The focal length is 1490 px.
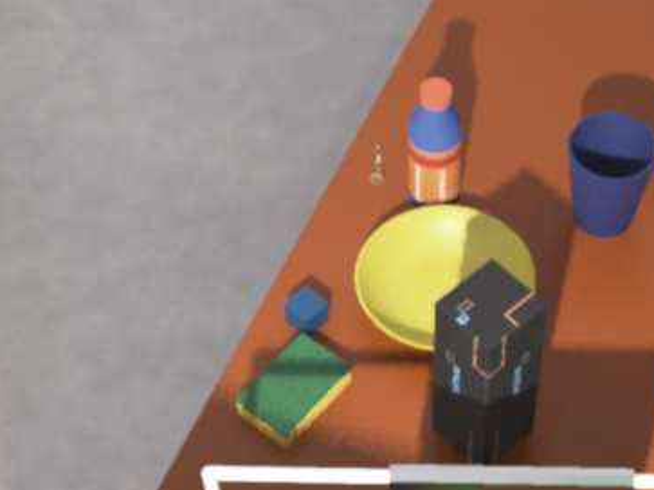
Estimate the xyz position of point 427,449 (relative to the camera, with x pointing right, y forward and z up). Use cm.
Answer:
(9.2, 137.1, -18.6)

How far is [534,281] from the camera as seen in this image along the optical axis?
4.707 feet

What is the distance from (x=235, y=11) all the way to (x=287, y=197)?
0.479 meters

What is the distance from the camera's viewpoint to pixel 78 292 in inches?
97.32

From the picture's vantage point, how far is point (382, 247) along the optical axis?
1.485m

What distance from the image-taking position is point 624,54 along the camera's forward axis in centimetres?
166.5

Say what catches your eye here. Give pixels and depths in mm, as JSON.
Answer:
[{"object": "cube", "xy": [307, 312], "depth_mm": 1433}, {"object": "cup", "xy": [609, 157], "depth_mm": 1508}]

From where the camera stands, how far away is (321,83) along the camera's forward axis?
2.736 meters

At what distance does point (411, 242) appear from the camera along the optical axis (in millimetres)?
1498

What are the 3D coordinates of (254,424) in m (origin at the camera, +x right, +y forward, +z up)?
(-0.066, 1.390, -0.165)

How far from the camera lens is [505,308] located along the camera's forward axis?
121.6 centimetres

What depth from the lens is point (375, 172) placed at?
5.130ft
